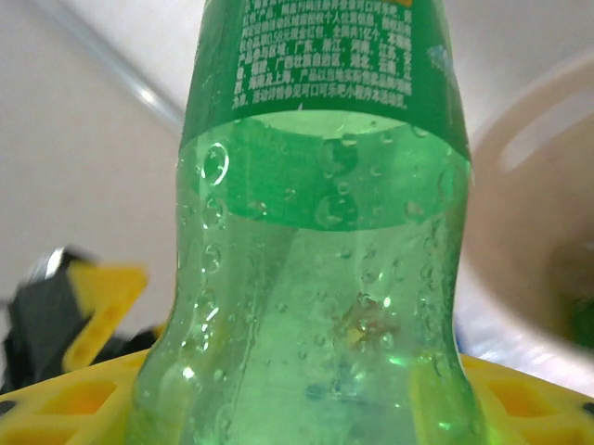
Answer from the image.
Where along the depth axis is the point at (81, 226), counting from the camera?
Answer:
Looks like 668 mm.
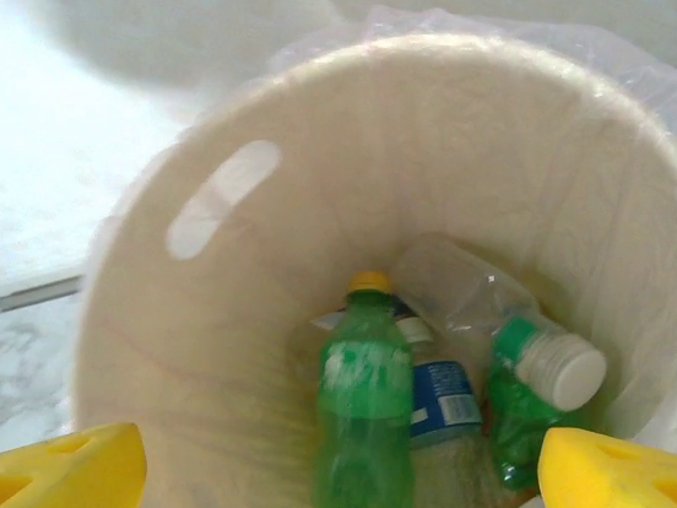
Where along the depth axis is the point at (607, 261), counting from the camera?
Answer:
Looks like 231 mm.
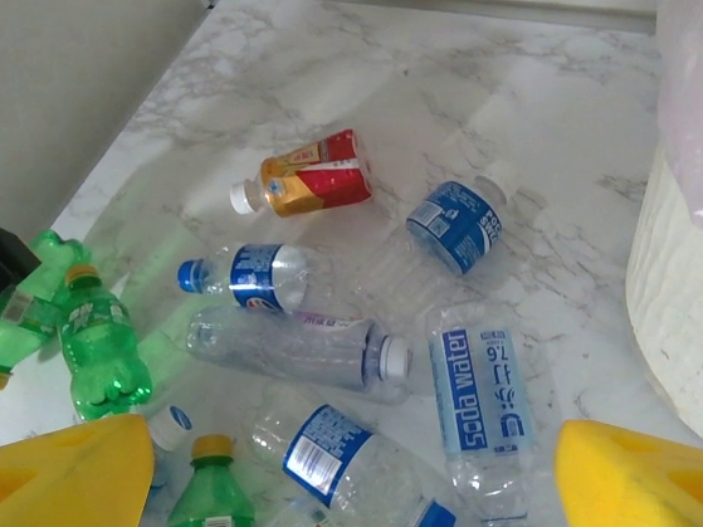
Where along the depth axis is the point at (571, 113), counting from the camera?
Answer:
Looks like 441 mm.
